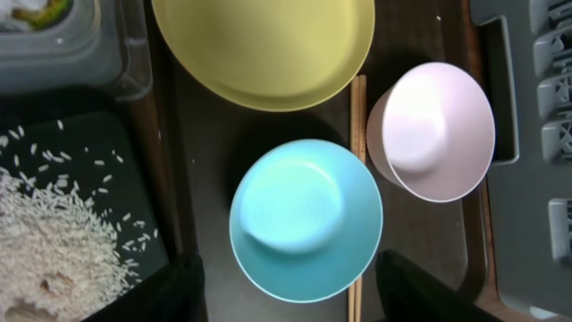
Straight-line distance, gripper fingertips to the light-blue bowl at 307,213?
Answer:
16.5 centimeters
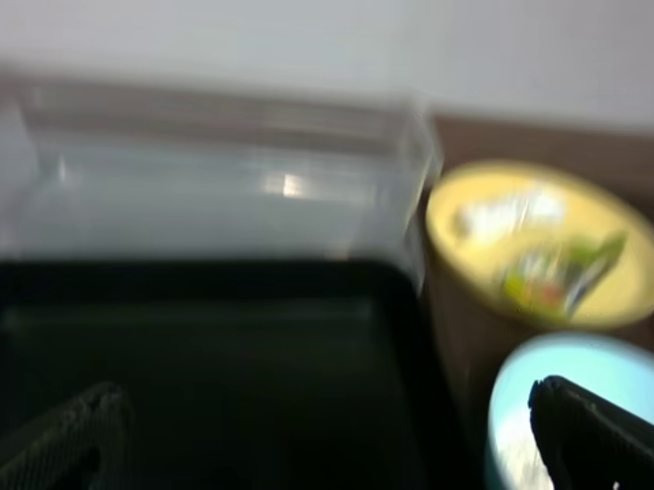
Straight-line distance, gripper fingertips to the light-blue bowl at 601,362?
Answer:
21.9 centimeters
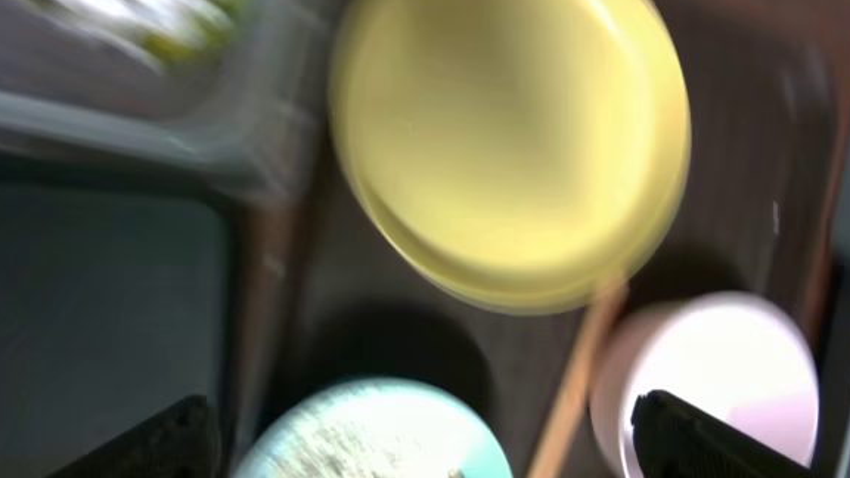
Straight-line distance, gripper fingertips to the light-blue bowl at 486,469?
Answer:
18.0 centimeters
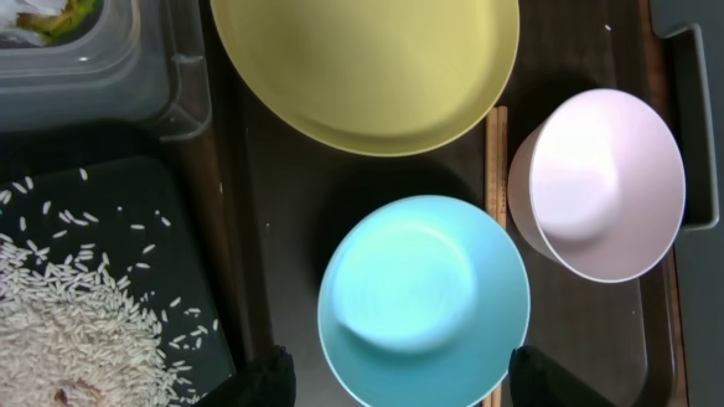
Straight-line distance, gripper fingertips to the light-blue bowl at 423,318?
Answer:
16.6 centimeters
